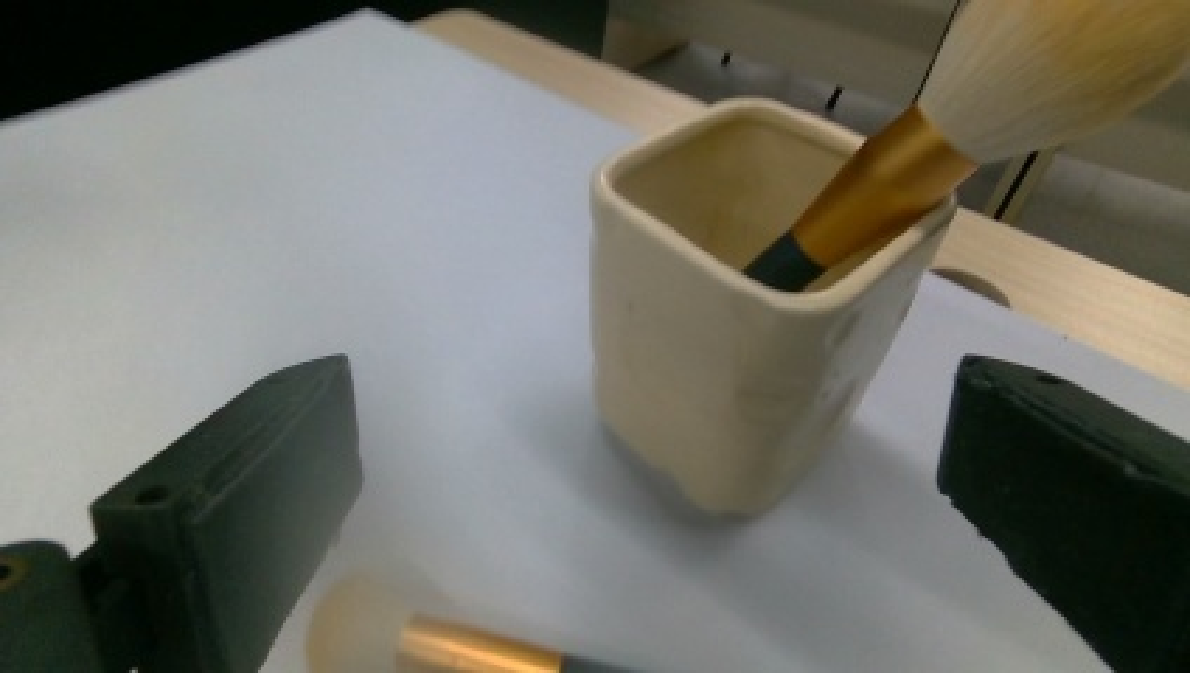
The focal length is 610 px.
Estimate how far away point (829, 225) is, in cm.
16.7
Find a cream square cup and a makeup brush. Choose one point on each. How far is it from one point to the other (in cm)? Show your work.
Cream square cup: at (736, 363), depth ~ 15.5 cm
Makeup brush: at (1051, 65), depth ~ 12.0 cm
Offset in the image plane ~ 8.1 cm
Depth offset = 15.5 - 12.0 = 3.5 cm
Distance = sqrt(offset in the image plane**2 + depth offset**2) = sqrt(8.1**2 + 3.5**2) = 8.8 cm
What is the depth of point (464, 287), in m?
0.300
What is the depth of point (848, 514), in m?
0.217
